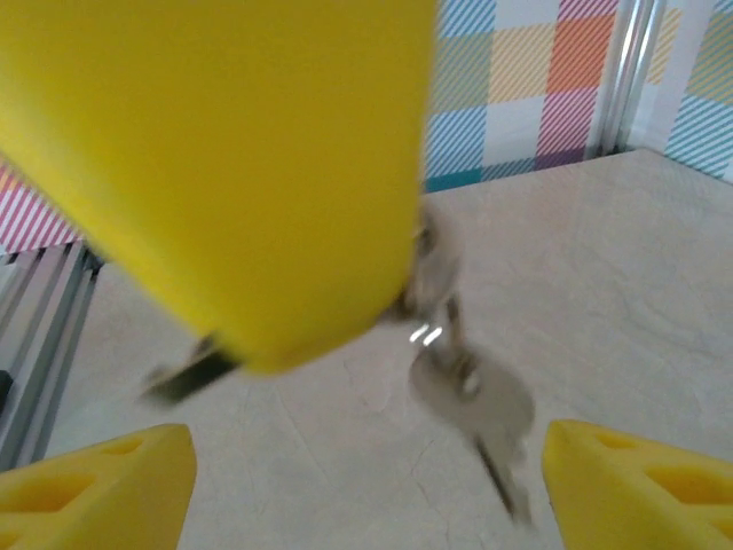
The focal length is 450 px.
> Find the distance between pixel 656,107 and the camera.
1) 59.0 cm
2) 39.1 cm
1
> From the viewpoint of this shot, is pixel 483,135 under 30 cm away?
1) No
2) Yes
1
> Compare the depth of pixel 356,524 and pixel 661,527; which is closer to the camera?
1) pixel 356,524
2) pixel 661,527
2
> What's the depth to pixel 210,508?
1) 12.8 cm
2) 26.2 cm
2
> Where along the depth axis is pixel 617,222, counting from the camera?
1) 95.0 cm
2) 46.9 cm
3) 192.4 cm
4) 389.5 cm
2
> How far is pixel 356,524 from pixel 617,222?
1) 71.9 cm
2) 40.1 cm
2
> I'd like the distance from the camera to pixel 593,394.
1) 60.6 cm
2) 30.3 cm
2
